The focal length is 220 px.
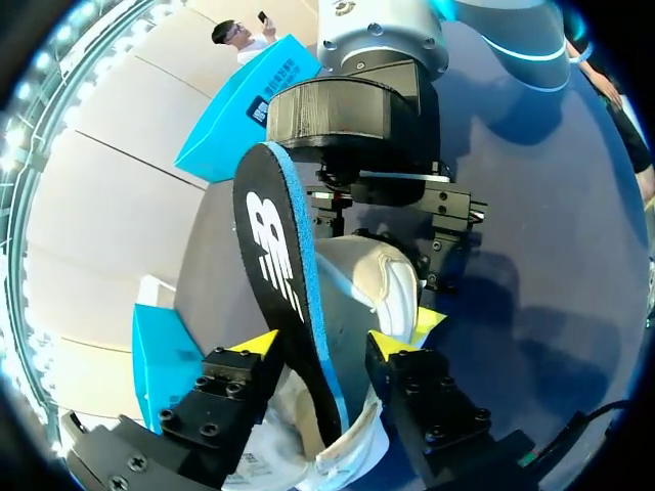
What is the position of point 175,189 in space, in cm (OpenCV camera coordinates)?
(-112.5, -45.4, 129.1)

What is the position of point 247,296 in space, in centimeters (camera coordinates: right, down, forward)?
(-12.6, 7.3, 32.6)

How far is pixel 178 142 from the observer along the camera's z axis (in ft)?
4.043

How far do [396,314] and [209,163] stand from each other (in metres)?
0.474

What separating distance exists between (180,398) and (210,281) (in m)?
0.272

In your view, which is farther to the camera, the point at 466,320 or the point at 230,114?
the point at 230,114

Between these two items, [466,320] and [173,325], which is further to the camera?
[173,325]

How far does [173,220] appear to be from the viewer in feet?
4.283

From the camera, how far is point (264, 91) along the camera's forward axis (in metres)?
0.335

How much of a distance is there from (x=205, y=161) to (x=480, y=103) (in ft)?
1.673

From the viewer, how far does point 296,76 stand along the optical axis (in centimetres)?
37.8

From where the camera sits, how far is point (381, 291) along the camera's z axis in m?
0.107

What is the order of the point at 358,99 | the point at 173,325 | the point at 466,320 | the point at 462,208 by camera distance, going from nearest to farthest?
the point at 358,99 < the point at 462,208 < the point at 466,320 < the point at 173,325

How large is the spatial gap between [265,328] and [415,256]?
0.220m

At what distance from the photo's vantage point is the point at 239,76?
0.494 metres

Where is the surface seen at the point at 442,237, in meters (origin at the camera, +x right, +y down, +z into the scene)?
(0.066, -0.007, 0.110)

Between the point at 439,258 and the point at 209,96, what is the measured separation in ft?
6.889

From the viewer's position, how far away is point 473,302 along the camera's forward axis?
0.153 meters

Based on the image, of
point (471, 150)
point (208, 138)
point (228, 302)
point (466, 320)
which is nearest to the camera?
point (466, 320)

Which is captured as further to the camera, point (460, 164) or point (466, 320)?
point (460, 164)

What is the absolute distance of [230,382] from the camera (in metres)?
0.068

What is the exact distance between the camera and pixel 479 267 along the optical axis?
157 mm

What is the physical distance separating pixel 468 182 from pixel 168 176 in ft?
5.730
